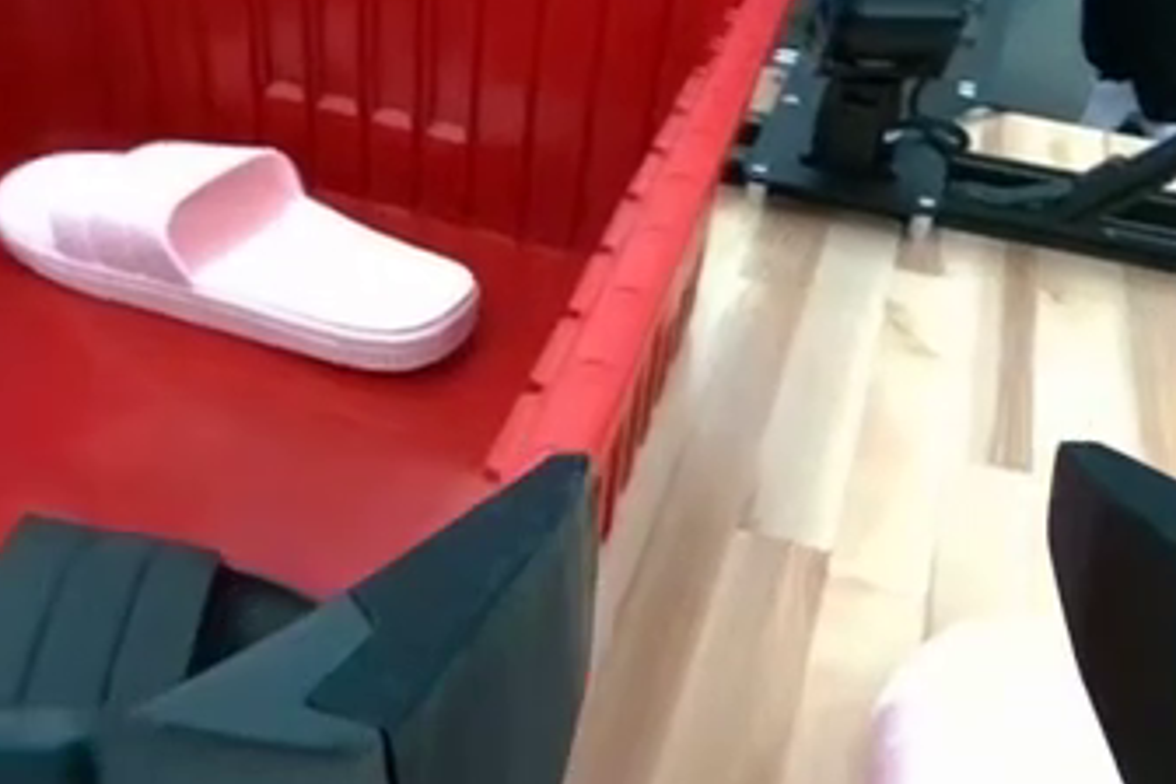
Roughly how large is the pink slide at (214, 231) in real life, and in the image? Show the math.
Physical span ≈ 24.7 cm
Edge pixels: (7, 173), (472, 304)
Span in the image = √((472 - 7)² + (304 - 173)²) = 483 px
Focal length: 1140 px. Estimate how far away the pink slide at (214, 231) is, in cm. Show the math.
Depth = focal length × physical span / span in the image = 1140 × 24.7 / 483 = 58.3 cm
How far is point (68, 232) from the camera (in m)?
0.540
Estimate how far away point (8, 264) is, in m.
0.568
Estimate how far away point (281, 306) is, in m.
0.540
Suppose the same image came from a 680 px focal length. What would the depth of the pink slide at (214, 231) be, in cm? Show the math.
Depth = focal length × physical span / span in the image = 680 × 24.7 / 483 = 34.8 cm
